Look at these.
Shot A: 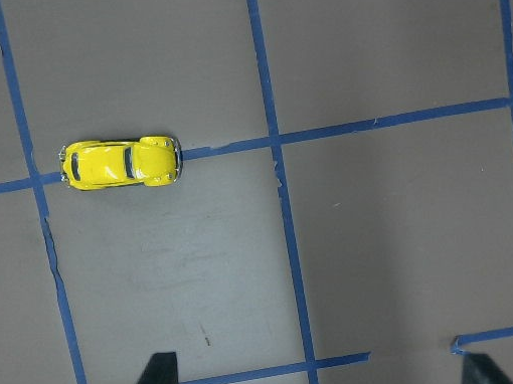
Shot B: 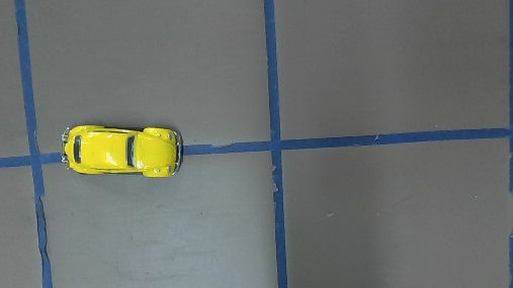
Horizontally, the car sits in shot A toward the left.
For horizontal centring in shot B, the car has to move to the right.
